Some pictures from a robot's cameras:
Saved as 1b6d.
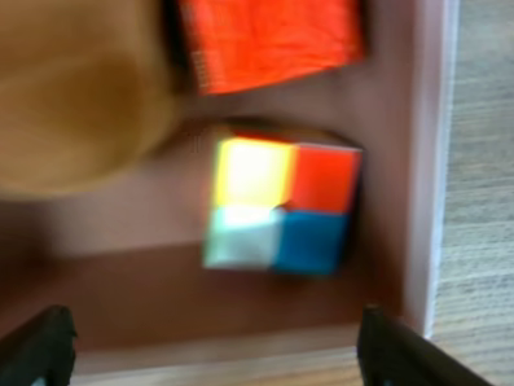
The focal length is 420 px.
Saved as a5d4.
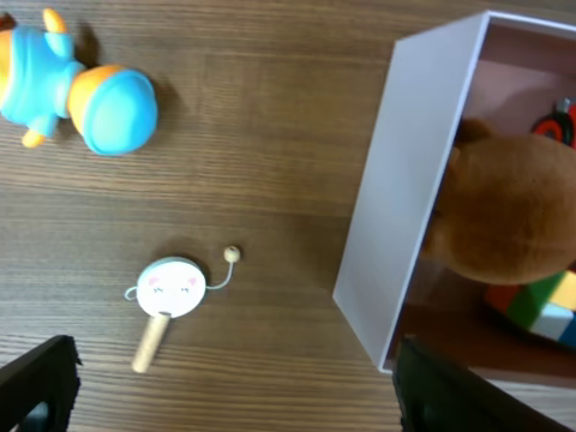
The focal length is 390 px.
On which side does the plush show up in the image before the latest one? left
